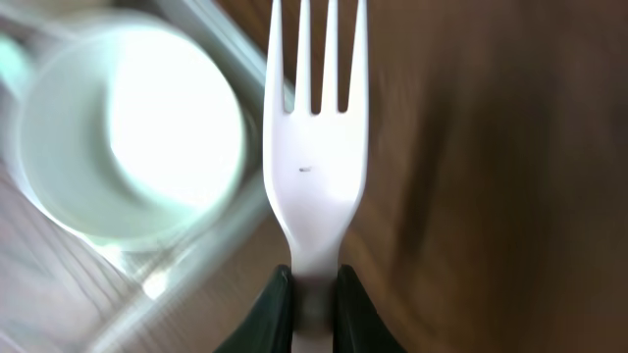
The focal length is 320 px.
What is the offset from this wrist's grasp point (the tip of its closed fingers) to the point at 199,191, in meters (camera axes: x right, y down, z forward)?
(-0.084, -0.022, 0.144)

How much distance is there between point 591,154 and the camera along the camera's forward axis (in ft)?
0.90

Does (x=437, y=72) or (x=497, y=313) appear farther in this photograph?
(x=497, y=313)

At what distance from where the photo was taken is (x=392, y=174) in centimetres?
25.7

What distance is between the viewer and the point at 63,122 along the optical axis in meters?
0.22

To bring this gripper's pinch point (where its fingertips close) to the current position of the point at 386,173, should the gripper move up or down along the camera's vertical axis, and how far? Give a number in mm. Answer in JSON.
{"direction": "up", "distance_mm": 37}

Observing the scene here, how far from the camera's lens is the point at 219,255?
0.811 ft

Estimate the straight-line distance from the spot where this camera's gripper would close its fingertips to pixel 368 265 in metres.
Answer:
0.18

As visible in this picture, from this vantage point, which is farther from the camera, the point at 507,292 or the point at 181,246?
the point at 507,292

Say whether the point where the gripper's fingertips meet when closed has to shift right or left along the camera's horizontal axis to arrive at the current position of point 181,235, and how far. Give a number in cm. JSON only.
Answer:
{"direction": "left", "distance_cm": 9.9}

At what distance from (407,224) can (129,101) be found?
0.764 ft

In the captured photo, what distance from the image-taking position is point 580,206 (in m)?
0.28

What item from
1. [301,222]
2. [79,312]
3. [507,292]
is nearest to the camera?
[301,222]

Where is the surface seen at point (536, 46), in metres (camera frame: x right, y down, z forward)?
(0.186, -0.107, 0.261)

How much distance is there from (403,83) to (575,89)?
0.15 m

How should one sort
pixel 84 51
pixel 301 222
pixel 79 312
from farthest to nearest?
1. pixel 79 312
2. pixel 84 51
3. pixel 301 222

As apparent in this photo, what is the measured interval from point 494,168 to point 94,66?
1.036 feet

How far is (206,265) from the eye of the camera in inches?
9.71

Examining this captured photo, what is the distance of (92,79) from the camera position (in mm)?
222

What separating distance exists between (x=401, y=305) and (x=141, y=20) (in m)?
0.30

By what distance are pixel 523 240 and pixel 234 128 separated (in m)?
0.26

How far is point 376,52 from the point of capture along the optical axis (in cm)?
24.8

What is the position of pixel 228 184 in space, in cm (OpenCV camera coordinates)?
(-6.3, 0.7, 24.2)

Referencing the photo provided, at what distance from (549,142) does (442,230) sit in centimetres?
12.0

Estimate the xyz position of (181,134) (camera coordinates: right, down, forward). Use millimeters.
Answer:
(-96, -30, 234)

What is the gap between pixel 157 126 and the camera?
233 mm

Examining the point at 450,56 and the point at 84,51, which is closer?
the point at 84,51
